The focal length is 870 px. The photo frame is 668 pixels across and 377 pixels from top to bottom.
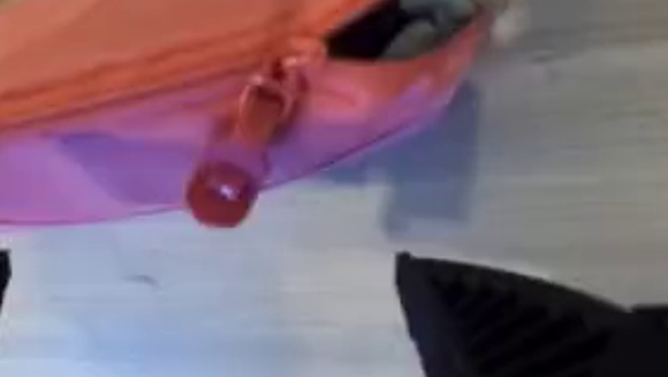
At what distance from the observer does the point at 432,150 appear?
29.5 centimetres

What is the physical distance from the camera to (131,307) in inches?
13.75

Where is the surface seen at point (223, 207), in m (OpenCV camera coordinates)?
(-0.028, 0.005, 0.217)

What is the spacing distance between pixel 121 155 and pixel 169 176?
1.5 cm

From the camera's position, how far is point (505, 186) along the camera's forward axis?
0.965 feet

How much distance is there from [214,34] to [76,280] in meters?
0.178

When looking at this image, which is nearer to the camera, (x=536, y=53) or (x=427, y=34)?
(x=427, y=34)

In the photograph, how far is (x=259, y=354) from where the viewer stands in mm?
341

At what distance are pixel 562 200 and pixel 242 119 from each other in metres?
0.126

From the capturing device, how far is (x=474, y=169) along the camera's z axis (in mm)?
295

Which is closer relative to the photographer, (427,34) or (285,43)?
(285,43)

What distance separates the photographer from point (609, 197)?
288 mm

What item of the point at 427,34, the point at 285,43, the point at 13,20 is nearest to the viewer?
the point at 285,43

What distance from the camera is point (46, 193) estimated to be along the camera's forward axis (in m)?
0.258

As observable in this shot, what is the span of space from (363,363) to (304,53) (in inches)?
6.27

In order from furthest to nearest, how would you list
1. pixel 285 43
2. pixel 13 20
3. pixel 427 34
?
1. pixel 13 20
2. pixel 427 34
3. pixel 285 43

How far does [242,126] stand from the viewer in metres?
0.210

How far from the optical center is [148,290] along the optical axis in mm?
344

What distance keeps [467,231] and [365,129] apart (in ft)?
0.308

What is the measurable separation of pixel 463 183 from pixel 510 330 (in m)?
0.147

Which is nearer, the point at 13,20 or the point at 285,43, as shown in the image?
the point at 285,43

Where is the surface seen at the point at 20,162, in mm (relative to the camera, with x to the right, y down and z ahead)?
(-90, -8, 240)

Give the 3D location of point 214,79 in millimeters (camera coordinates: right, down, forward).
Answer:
(-29, -27, 211)
